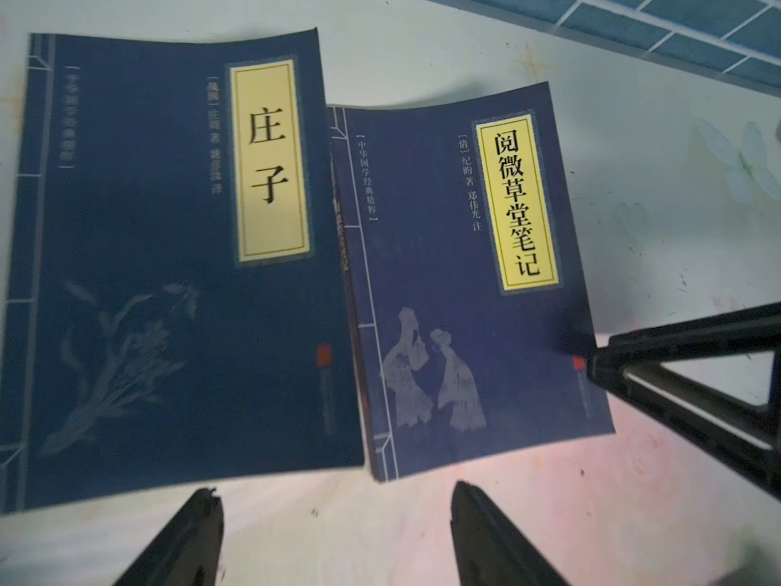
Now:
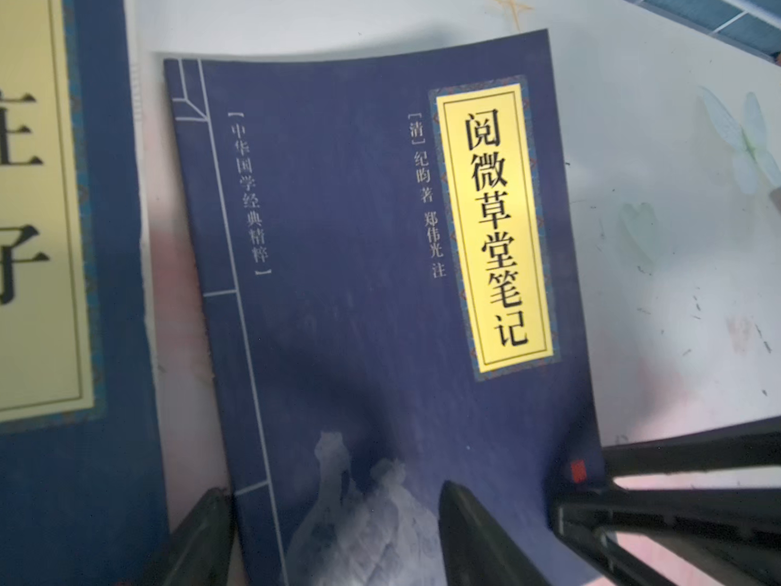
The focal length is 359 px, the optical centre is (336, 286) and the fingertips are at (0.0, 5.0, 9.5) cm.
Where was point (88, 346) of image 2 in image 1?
[306, 220]
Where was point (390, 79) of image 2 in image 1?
[446, 117]
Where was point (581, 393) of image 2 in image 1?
[581, 309]
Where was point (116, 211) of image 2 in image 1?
[318, 162]
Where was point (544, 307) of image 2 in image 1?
[551, 251]
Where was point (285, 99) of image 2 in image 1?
[388, 127]
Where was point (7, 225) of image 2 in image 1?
[270, 167]
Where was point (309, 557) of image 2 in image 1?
[395, 368]
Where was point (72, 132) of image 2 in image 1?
[298, 122]
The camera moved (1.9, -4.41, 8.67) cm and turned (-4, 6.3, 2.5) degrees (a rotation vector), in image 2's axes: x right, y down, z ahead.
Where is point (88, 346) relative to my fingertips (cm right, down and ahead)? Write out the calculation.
Match in image 1: (306, 220)
Lens distortion: small
Without the rotation = (306, 220) rotated by (4, -6.3, -2.5) degrees = (261, 195)
Disparity in x = 261 − 88 = 173 px
Pixels from centre = 261 − 336 = -75 px
Depth = (focal length × move right − pixels from centre × move ahead) / disparity = (359 × 1.9 − (-75) × 8.67) / 173 = (682.1 − (-650.25)) / 173 = 1332.35 / 173 = 7.7 cm
Right of the camera = (x − centre x) × depth / focal length = (88 − 336) × 7.7 / 359 = -5.3 cm
Down from the camera = (y − centre y) × depth / focal length = (346 − 286) × 7.7 / 359 = 1.3 cm
Offset = (right, down, depth) − fingertips = (-5.3, 1.3, 7.7) − (0.0, 5.0, 9.5) = (-5.3, -3.7, -1.8) cm
Is that point where the fingertips would close? no
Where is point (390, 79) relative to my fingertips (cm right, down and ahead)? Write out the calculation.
Match in image 1: (446, 117)
Lens distortion: small
Without the rotation = (446, 117) rotated by (4, -6.3, -2.5) degrees = (399, 86)
Disparity in x = 399 − 390 = 9 px, too small to triangulate
Depth by eye ≈ 12.3 cm
Right of the camera ≈ 1.8 cm
Down from the camera ≈ -6.7 cm
Offset = (right, down, depth) − fingertips = (1.8, -6.7, 12.3) − (0.0, 5.0, 9.5) = (1.8, -11.7, 2.8) cm
Is that point where the fingertips would close? no
